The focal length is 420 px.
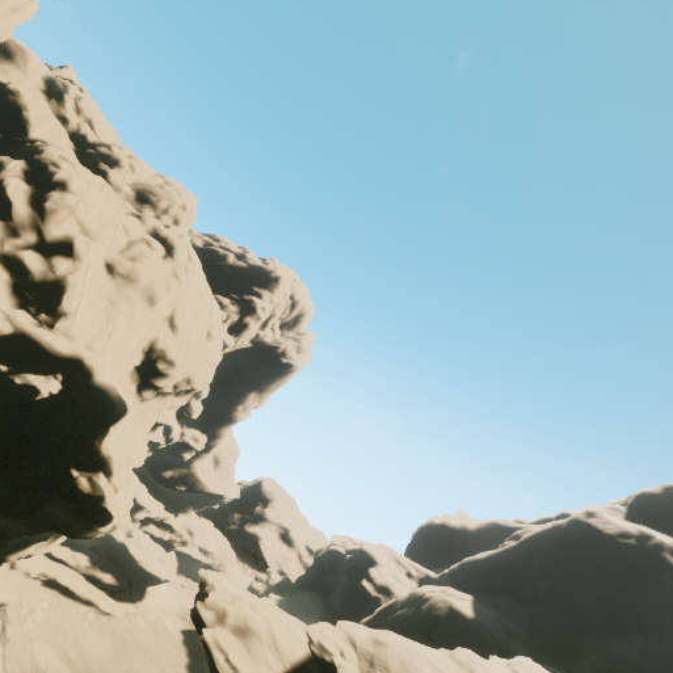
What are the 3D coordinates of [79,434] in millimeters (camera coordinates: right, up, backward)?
(-12718, -4758, -20263)

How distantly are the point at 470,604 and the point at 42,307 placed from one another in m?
46.2

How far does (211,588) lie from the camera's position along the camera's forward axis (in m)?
25.8

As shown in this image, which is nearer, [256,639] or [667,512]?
[256,639]

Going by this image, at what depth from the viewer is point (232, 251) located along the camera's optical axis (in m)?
57.1

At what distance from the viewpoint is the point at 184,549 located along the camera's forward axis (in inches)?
2555

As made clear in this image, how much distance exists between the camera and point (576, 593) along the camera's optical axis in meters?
47.0

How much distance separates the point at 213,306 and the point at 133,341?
11043 millimetres

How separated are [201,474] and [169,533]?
9171 millimetres

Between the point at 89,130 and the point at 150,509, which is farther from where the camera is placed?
the point at 150,509

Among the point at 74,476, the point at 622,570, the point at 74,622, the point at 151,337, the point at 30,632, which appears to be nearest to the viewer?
the point at 74,476

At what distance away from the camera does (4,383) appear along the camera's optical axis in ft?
61.6

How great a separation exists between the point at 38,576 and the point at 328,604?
112 ft

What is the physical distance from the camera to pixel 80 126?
40.4m

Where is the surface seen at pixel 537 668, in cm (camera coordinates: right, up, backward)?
(1239, -2062, -2870)

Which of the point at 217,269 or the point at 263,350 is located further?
the point at 263,350

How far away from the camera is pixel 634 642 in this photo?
41046mm

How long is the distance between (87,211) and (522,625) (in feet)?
179

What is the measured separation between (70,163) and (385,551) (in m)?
56.9

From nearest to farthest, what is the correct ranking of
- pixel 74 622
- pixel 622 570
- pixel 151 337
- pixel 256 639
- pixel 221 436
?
pixel 256 639
pixel 151 337
pixel 74 622
pixel 622 570
pixel 221 436

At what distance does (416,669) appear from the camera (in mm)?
21297

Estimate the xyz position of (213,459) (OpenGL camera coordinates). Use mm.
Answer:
(-22209, -21510, -74862)

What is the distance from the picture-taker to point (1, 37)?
115ft
